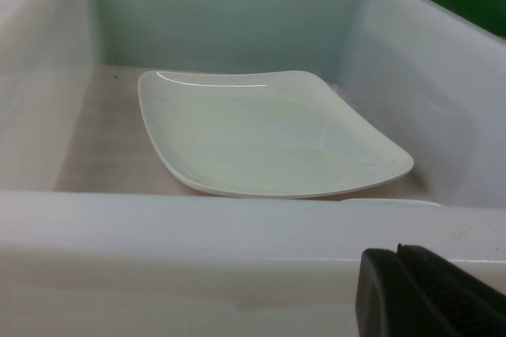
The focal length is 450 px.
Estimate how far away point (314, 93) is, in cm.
59.8
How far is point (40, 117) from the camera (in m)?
0.341
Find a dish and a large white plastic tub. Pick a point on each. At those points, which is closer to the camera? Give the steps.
Dish: pixel (259, 135), depth ≈ 48.5 cm
Large white plastic tub: pixel (32, 73), depth ≈ 32.2 cm
Compare the depths: 32.2 < 48.5
Answer: large white plastic tub
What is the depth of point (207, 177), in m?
0.408
